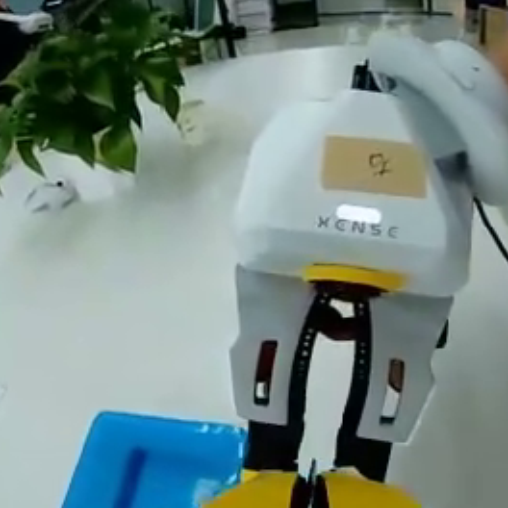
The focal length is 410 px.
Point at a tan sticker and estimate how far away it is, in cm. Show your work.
Pixel: (360, 164)
Edge pixels: (324, 161), (425, 171)
Size in the image = √((425 - 324)² + (171 - 161)²) = 101 px
Actual size ≈ 2.5 cm
Depth = focal length · actual size / size in the image = 410 · 2.5 / 101 = 10.1 cm
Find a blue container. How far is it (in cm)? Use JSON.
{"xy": [147, 472], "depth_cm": 27.9}
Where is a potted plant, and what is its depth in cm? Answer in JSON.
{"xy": [64, 106], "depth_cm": 46.2}
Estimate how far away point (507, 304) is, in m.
0.37
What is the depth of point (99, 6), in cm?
44.8
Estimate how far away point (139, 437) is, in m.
0.28
